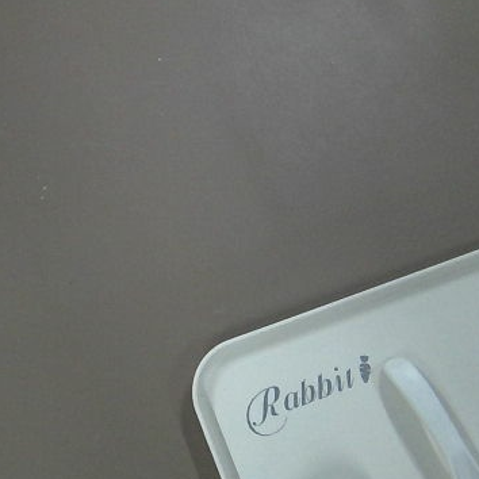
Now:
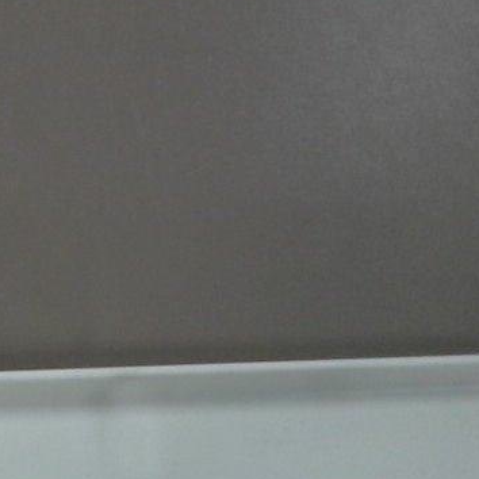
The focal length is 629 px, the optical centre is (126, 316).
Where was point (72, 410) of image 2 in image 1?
[323, 327]
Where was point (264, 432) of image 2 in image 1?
[412, 309]
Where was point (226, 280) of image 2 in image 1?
[367, 246]
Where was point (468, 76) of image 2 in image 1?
[443, 109]
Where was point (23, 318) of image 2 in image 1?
[282, 293]
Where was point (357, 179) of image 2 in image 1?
[409, 178]
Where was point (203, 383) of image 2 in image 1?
[378, 295]
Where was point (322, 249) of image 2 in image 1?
[406, 217]
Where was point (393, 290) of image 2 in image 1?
[445, 225]
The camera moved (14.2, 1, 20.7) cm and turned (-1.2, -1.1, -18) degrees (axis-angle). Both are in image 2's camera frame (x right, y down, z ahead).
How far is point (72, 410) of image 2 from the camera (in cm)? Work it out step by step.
Same point in image 1: (323, 327)
Lens distortion: small
With the camera's turn undone = (323, 327) rotated by (1.2, 1.1, 18) degrees = (325, 377)
Parallax in x = 325 - 72 = 253 px
Pixels from centre = 325 - 126 = 199 px
Depth = (focal length * move right - pixels from centre * move ahead) / parallax = (629 * 14.2 - 199 * 20.7) / 253 = (8931.8 - 4119.3) / 253 = 4812.5 / 253 = 19.0 cm
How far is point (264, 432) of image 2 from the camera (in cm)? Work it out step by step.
Same point in image 1: (412, 309)
Lens distortion: small
With the camera's turn undone = (412, 309) rotated by (1.2, 1.1, 18) degrees = (416, 387)
Parallax in x = 416 - 264 = 152 px
Pixels from centre = 416 - 126 = 290 px
Depth = (focal length * move right - pixels from centre * move ahead) / parallax = (629 * 14.2 - 290 * 20.7) / 152 = (8931.8 - 6003) / 152 = 2928.8 / 152 = 19.3 cm
